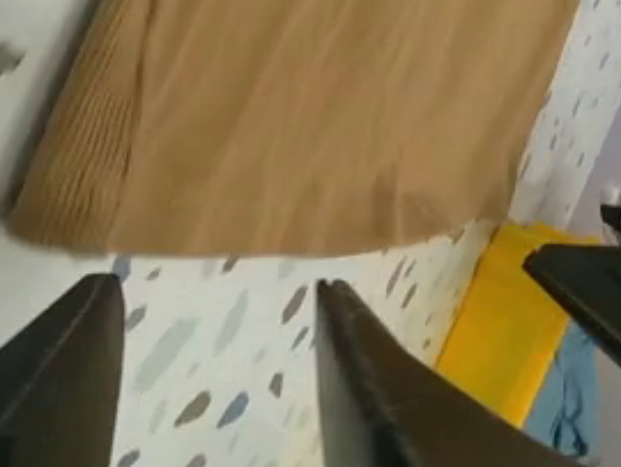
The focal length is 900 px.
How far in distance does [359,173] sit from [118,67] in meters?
0.156

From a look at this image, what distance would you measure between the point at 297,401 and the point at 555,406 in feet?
1.241

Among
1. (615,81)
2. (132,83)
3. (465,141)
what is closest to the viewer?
(132,83)

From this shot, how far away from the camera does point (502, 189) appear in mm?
518

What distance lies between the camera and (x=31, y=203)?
0.573 ft

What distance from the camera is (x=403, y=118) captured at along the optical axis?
337 mm

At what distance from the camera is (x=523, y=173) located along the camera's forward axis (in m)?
0.588

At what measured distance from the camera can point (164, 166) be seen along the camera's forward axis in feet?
0.692

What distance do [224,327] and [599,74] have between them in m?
0.491

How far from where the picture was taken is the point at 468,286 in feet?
1.884

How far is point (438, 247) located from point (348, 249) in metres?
0.143

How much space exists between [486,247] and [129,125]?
1.356 ft

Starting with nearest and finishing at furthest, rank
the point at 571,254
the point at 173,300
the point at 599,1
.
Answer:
the point at 173,300
the point at 571,254
the point at 599,1

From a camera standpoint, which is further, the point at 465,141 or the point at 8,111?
the point at 465,141

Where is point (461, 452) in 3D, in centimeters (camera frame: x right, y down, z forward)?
(1.3, 1.8, 7.9)

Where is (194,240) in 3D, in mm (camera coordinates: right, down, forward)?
(-31, 1, 239)

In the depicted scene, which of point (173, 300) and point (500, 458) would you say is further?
point (173, 300)

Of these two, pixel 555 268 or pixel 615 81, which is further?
pixel 615 81

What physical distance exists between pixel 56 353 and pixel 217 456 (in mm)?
231

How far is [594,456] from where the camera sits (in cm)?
88.7

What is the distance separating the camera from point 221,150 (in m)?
0.232

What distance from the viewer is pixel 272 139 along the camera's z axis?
0.834 feet

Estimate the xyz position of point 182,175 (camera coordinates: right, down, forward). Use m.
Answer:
(-0.032, -0.014, 0.220)
